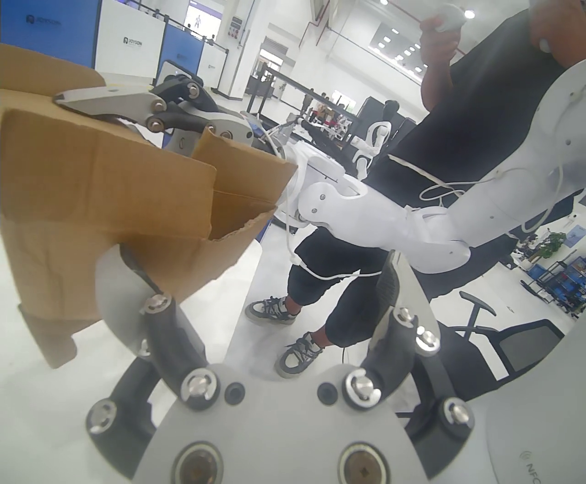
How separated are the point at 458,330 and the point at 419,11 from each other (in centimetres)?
692.6

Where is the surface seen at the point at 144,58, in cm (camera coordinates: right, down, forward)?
(-223.3, -291.3, 325.5)

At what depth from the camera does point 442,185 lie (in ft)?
1.563

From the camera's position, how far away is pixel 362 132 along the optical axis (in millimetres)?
2866

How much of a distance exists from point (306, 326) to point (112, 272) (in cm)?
136.5

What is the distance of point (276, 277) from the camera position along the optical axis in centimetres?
159.2

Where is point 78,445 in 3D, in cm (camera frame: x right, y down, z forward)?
(-21.3, 21.0, 19.7)

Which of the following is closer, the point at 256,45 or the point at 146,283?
the point at 146,283

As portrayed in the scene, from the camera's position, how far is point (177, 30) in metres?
3.461

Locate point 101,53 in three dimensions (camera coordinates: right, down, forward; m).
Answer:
(-2.444, -2.507, 2.633)

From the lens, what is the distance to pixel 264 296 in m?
1.402

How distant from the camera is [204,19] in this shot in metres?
4.617

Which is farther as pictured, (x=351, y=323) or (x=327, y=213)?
(x=351, y=323)

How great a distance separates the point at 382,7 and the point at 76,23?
6499 mm

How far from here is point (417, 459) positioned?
0.149ft

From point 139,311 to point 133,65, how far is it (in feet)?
15.515

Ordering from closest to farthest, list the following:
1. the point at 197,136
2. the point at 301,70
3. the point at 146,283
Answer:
the point at 146,283, the point at 197,136, the point at 301,70

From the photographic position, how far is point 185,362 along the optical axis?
2.51 inches

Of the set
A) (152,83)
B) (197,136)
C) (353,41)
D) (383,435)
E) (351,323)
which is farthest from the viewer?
(353,41)

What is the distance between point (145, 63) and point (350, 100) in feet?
16.784

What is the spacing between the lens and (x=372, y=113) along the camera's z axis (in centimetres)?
298.2

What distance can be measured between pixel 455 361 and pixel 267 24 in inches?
260.69

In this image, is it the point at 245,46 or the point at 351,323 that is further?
the point at 245,46
